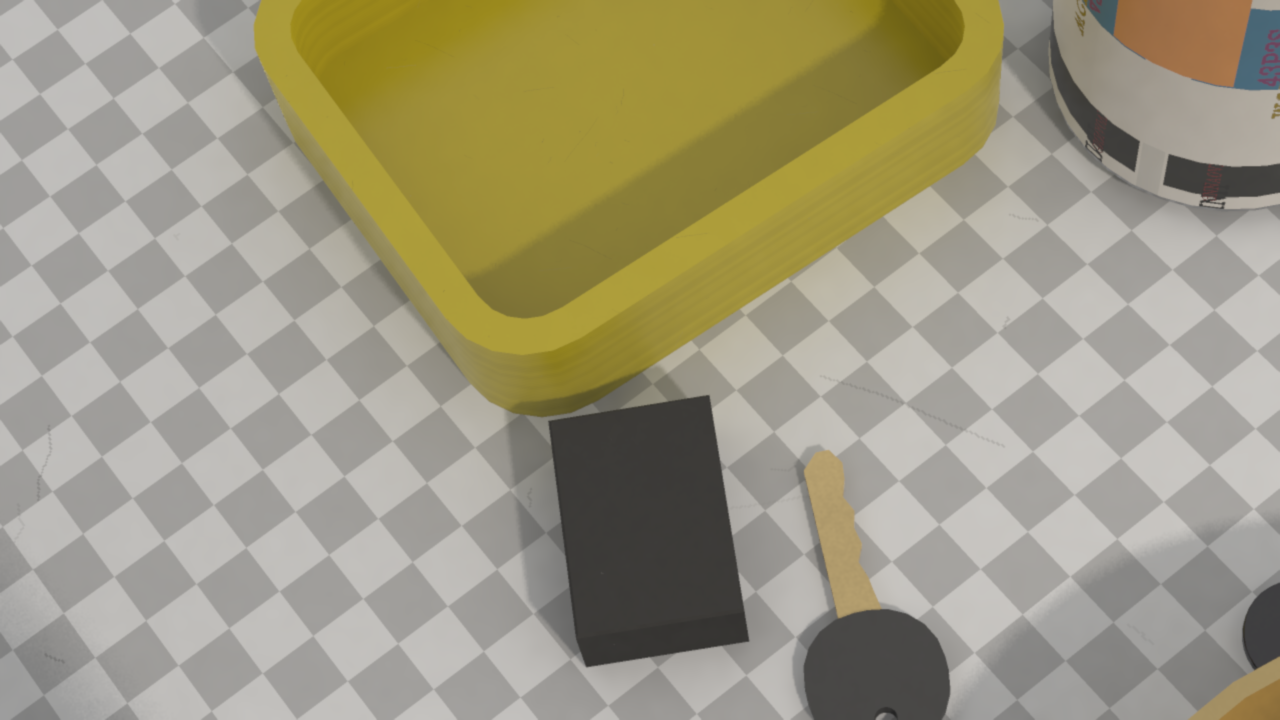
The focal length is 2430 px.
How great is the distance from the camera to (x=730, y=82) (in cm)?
47.3

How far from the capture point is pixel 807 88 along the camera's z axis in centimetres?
47.1

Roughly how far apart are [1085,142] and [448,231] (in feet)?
0.398

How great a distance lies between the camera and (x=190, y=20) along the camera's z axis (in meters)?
0.496

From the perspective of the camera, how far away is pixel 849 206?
0.448 metres

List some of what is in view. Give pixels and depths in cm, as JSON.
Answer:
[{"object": "block", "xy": [647, 532], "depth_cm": 41.9}]

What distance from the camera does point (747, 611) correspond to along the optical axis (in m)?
0.428

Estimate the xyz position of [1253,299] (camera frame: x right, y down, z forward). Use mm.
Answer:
(112, -11, 445)

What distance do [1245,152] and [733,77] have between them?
10.1cm

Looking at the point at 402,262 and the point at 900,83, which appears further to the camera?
the point at 900,83

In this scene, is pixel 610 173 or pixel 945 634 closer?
pixel 945 634

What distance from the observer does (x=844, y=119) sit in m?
0.467

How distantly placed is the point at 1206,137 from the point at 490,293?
13.4 centimetres

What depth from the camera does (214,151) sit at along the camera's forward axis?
0.481m

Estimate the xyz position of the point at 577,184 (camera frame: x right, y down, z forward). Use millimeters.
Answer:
(-12, -34, 466)

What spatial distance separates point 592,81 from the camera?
0.476 meters

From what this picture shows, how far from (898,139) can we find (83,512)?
164mm
